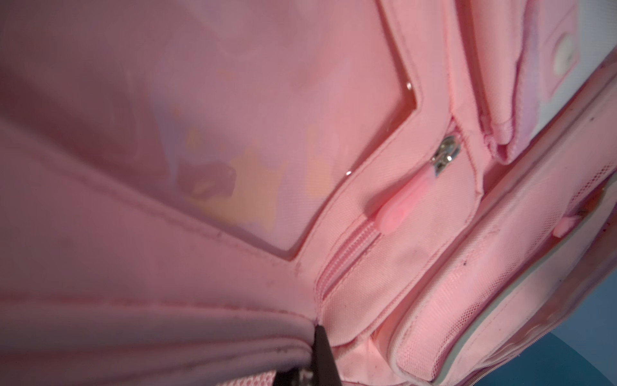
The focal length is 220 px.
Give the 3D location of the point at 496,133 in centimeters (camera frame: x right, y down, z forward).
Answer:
(8.0, -2.7, 9.0)

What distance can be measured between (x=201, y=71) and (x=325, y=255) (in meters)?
0.07

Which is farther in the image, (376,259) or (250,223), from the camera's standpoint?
(376,259)

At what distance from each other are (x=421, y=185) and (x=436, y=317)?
3.40 inches

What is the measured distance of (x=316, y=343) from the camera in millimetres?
80

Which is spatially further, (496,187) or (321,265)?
(496,187)

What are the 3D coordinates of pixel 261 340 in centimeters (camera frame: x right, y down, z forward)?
(-1.4, 4.3, 7.1)

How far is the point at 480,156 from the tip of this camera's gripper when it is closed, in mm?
104

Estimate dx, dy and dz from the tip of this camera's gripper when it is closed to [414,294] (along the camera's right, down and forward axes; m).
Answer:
(0.057, -0.005, 0.018)

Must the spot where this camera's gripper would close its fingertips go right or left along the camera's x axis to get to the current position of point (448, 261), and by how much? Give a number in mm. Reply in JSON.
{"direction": "right", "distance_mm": 73}

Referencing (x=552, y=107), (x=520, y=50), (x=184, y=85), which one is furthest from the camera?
(x=552, y=107)

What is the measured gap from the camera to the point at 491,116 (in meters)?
0.09

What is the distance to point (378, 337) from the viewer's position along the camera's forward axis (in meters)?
0.12

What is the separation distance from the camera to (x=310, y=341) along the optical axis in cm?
8.3

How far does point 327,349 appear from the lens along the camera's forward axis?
0.08m

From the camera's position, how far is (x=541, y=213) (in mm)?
120

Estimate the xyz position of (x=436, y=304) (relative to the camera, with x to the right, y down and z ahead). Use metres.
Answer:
(0.072, 0.053, 0.119)

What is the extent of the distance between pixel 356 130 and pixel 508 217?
101mm

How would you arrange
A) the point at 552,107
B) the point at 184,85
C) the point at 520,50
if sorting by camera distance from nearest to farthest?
1. the point at 184,85
2. the point at 520,50
3. the point at 552,107

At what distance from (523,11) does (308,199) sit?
0.09 m

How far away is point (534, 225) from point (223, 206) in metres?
0.17

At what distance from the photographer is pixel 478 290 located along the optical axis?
13.2cm

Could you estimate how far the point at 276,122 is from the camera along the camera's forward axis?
5.9cm

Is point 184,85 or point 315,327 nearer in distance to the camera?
point 184,85

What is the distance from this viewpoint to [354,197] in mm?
77

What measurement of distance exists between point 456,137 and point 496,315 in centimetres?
14.6

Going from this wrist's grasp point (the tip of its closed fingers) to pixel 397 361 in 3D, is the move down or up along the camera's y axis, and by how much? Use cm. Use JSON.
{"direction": "down", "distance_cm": 3.7}
